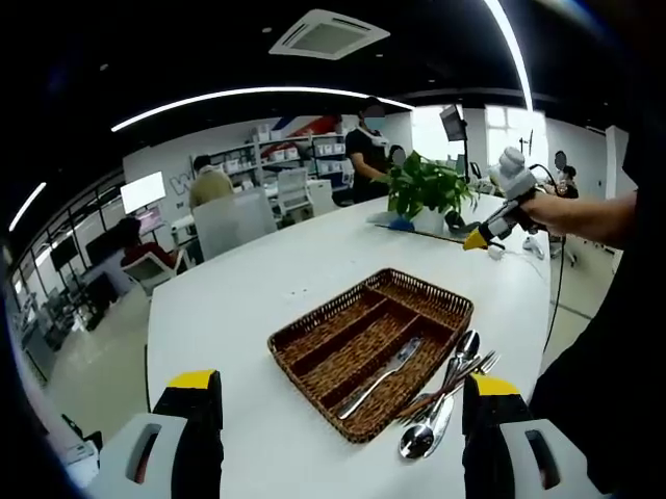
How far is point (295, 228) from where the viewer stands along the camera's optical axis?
3.695 feet

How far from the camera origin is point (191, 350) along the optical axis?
0.419 meters

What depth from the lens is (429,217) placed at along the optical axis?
0.816 m

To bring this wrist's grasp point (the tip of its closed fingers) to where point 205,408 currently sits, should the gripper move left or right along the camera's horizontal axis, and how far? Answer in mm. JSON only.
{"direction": "left", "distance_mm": 58}

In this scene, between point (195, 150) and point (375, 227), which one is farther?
point (195, 150)

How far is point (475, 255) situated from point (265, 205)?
3.504 ft

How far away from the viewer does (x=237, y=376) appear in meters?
0.361

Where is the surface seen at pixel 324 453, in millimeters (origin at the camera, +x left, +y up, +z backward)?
(31, -261, -233)

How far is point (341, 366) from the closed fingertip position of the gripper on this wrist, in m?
0.275

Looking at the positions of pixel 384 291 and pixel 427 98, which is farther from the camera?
pixel 427 98

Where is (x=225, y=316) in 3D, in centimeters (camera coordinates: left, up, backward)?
(33.1, -12.6, -53.3)

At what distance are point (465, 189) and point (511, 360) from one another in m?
0.684

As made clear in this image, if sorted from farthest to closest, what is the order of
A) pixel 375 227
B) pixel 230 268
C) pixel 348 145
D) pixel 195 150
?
pixel 195 150 → pixel 348 145 → pixel 375 227 → pixel 230 268

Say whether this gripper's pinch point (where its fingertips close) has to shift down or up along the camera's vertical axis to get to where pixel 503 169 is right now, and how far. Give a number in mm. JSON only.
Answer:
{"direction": "up", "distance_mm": 205}

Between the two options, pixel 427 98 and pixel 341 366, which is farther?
pixel 427 98

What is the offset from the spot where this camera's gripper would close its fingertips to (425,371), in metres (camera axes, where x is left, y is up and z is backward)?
(-0.120, -0.099, -0.164)

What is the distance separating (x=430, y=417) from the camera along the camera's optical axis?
260 mm

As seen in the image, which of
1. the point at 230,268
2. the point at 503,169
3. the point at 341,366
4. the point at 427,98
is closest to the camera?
the point at 503,169

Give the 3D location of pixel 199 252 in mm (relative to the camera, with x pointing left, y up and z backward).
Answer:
(1292, 165, -1630)

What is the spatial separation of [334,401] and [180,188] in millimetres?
5432

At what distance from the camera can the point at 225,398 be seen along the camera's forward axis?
31.5 centimetres

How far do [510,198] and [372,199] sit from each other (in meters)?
1.448

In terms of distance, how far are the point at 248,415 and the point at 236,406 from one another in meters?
0.030

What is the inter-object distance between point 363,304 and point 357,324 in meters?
0.105

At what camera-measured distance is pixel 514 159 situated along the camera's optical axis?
225 millimetres

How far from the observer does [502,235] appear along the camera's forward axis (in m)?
0.293

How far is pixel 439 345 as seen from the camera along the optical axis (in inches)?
14.90
